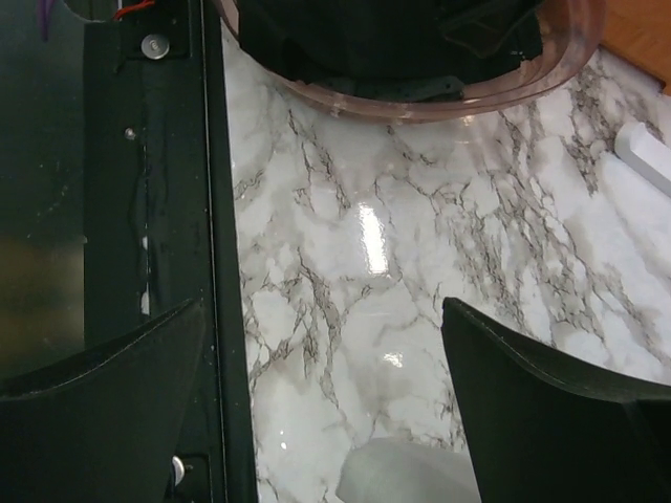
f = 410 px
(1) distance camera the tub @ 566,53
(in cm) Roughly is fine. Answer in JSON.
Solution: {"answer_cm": 36}
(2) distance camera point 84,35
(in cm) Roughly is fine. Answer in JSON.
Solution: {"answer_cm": 44}
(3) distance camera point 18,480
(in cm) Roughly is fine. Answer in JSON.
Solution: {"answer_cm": 6}
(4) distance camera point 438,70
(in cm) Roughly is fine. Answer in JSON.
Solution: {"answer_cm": 38}
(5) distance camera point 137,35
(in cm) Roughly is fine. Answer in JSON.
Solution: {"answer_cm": 44}
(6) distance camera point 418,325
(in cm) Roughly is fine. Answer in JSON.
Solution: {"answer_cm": 41}
